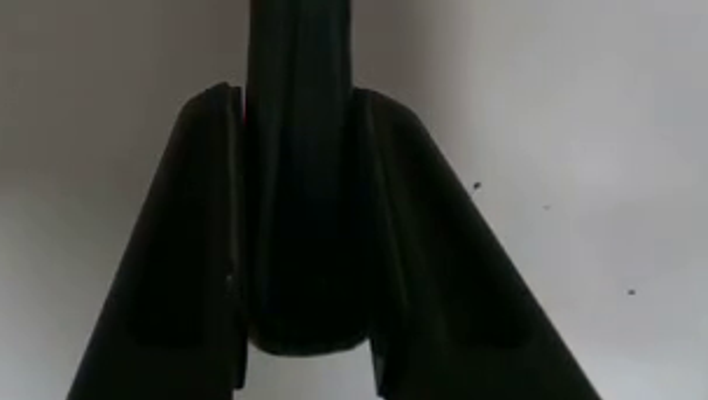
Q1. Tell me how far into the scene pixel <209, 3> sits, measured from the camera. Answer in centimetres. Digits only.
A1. 15.0

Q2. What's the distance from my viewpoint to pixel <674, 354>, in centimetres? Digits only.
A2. 19.8

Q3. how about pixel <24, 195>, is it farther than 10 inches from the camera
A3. no

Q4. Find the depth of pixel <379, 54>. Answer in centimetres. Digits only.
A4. 15.9

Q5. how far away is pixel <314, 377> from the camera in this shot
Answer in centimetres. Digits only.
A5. 16.8

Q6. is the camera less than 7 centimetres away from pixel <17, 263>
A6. no

